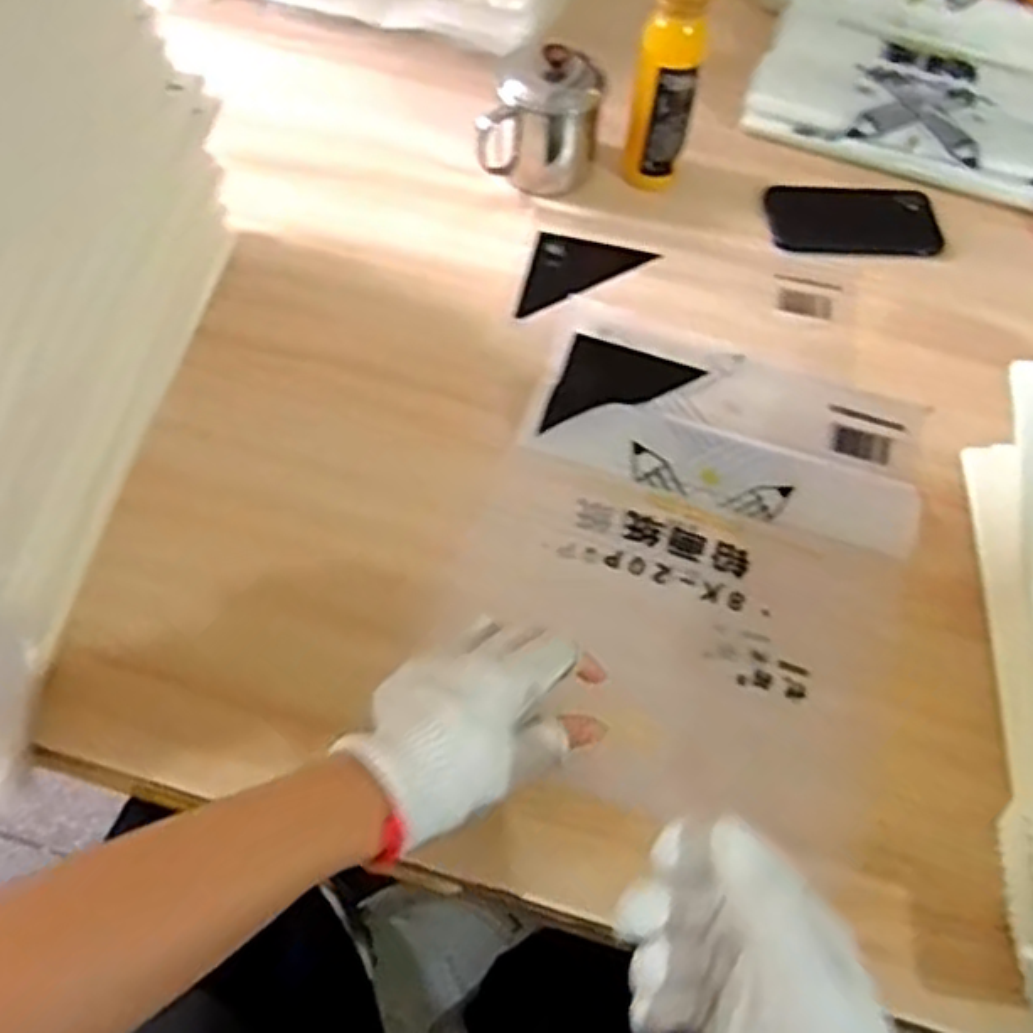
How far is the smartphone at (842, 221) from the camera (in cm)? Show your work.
Opposite edges: (765, 220), (939, 225)
Real span across the line of sight ≈ 14.8 cm
Span in the image = √((939 - 765)² + (225 - 220)²) = 174 px
Focal length ≈ 990 px
Distance from the camera = focal length × real span / span in the image = 990 × 14.8 / 174 = 84.2 cm
